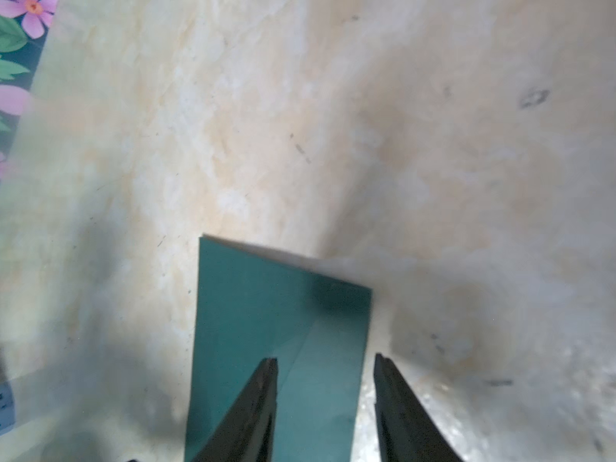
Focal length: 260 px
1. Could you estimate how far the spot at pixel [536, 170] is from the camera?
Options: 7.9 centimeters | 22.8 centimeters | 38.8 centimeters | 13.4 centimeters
7.9 centimeters
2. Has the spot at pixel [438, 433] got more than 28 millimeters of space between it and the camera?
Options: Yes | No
Yes
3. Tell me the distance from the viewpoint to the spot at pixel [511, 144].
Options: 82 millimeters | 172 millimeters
82 millimeters
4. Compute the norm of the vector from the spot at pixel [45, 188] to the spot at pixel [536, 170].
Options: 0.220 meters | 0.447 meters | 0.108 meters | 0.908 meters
0.447 meters
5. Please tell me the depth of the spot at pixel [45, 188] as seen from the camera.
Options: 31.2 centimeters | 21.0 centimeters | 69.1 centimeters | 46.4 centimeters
31.2 centimeters
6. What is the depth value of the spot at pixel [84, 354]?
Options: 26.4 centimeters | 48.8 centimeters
26.4 centimeters
